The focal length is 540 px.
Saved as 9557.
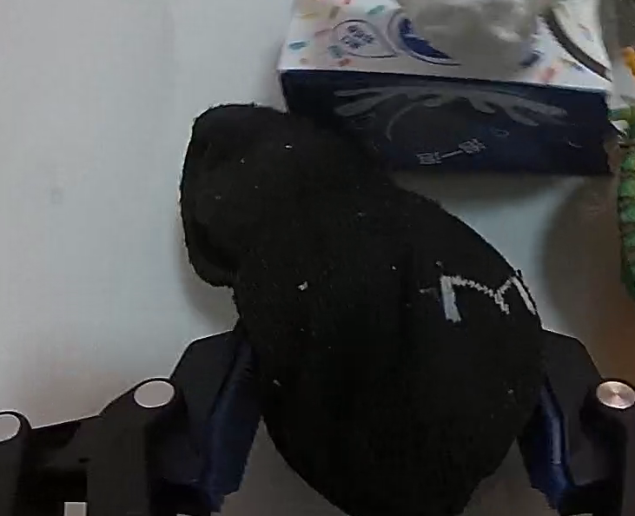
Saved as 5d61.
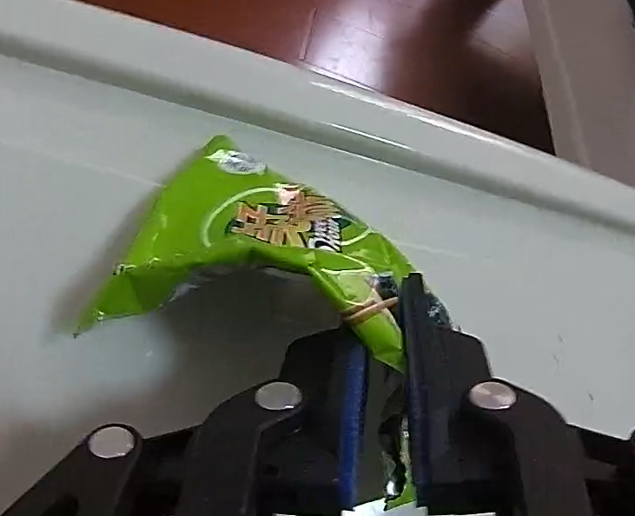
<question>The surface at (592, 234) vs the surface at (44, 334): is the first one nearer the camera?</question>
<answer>no</answer>
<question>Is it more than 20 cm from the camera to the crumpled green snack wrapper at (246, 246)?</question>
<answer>no</answer>
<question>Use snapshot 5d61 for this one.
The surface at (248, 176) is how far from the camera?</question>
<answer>13.8 cm</answer>
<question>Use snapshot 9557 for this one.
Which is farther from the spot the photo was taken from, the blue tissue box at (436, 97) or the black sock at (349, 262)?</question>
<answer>the blue tissue box</answer>
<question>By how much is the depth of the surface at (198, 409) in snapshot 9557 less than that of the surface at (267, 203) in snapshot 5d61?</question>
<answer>4.7 cm</answer>
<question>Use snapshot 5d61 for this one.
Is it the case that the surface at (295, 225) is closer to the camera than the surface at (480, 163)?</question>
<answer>yes</answer>
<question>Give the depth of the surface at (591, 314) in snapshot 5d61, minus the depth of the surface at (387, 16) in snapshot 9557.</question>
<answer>11.2 cm</answer>
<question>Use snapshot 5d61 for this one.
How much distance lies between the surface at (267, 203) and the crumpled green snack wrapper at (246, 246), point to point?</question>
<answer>1.5 cm</answer>
